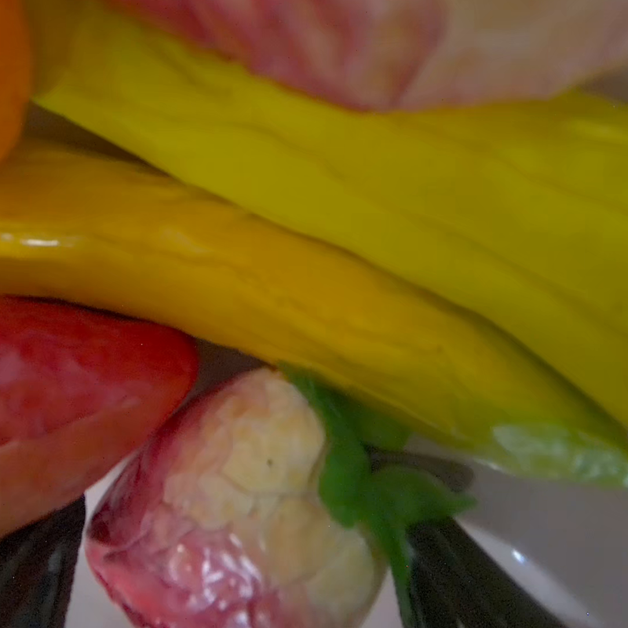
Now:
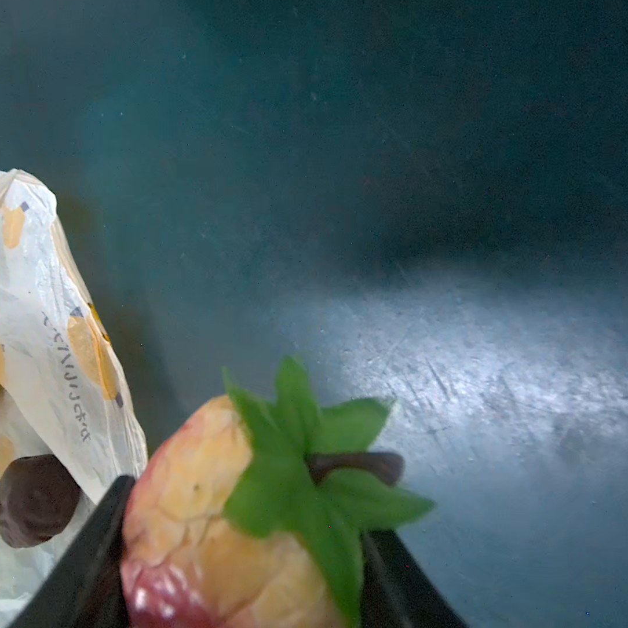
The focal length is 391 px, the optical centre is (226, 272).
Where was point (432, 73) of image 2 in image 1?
out of view
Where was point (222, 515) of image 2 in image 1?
moved
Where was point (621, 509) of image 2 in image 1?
out of view
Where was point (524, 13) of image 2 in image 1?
out of view
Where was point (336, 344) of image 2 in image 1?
out of view
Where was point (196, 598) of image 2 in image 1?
moved
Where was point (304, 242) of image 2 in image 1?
out of view
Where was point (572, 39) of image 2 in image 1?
out of view
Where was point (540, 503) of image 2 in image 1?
out of view
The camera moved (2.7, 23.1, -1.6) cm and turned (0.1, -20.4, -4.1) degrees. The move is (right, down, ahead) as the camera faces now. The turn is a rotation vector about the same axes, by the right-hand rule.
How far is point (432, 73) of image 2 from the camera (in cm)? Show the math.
Match in image 1: out of view, so can't triangulate
Depth by eye ≈ 12.6 cm
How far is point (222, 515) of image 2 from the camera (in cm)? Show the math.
Match in image 1: it moved, so can't triangulate
Depth by eye ≈ 6.8 cm
